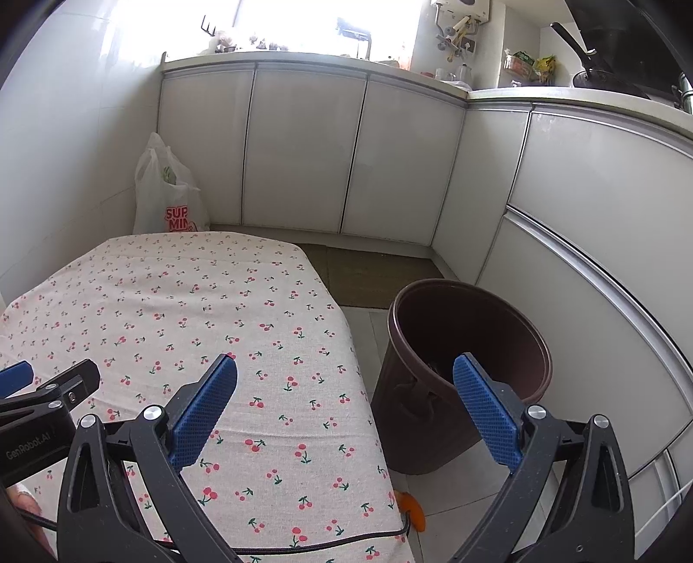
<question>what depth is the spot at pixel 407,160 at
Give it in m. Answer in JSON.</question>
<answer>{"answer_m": 0.911}</answer>
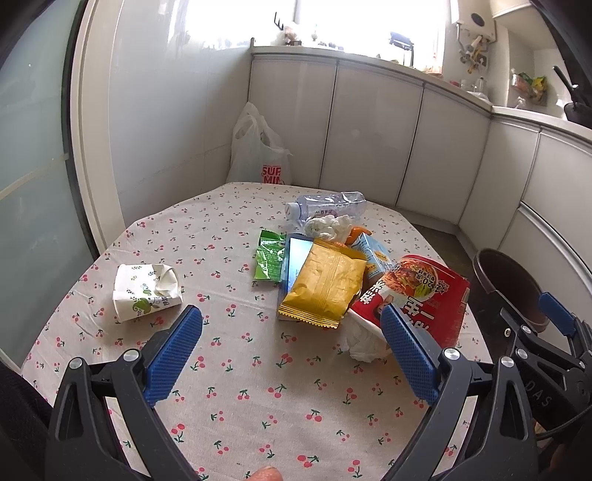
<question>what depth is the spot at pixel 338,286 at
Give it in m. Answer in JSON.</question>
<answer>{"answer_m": 0.230}</answer>
